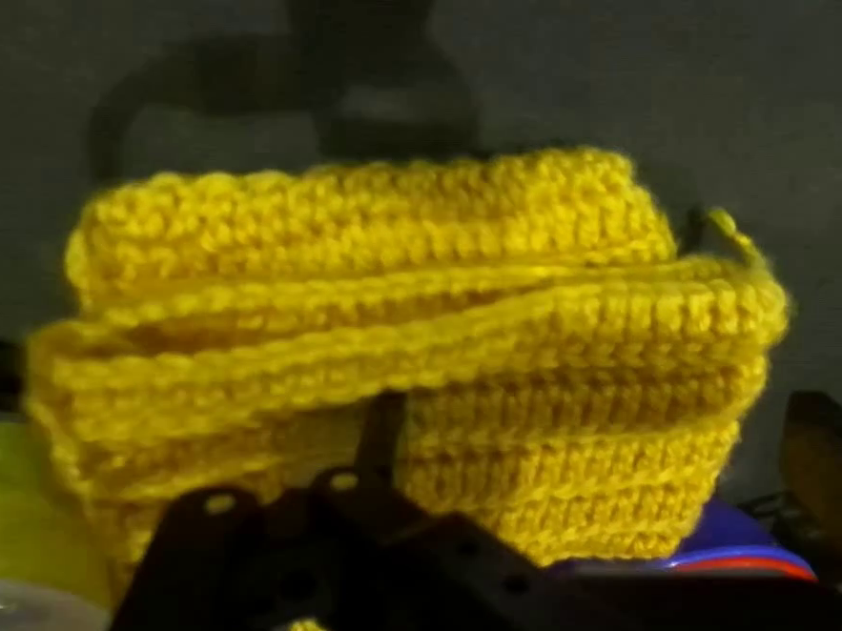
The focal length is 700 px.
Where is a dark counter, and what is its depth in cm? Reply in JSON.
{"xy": [812, 95], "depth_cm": 17.3}
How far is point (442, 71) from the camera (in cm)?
14.9
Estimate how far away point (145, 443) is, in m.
0.14
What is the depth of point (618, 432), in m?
0.17
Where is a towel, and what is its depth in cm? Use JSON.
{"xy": [392, 354], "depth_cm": 13.9}
